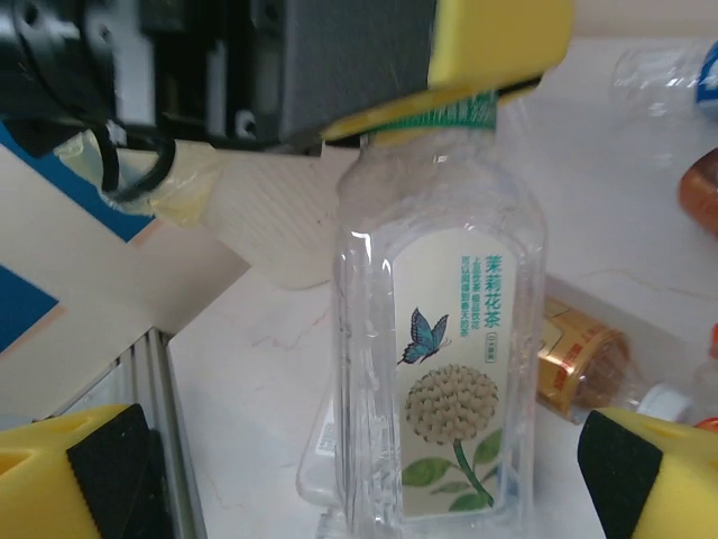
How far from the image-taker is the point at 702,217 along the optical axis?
29.9 cm

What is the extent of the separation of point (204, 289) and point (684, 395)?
63.4cm

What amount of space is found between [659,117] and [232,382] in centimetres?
52.3

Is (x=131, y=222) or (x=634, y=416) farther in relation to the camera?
(x=131, y=222)

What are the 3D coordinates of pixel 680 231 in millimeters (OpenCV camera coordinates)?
(252, -29, 340)

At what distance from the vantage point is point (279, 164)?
0.421m

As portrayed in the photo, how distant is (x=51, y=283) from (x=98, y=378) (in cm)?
17.1

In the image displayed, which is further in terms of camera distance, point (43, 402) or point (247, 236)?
point (43, 402)

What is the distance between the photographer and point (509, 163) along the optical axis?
19.56 inches

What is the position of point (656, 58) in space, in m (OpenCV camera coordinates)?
(0.271, -0.190, 0.394)

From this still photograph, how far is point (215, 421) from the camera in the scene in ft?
1.577

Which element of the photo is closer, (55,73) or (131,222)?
(55,73)

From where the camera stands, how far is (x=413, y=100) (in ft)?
0.303

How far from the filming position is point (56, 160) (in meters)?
0.539

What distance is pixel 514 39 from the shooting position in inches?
3.61

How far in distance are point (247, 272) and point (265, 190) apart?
0.245 m

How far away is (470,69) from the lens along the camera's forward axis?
8.8cm
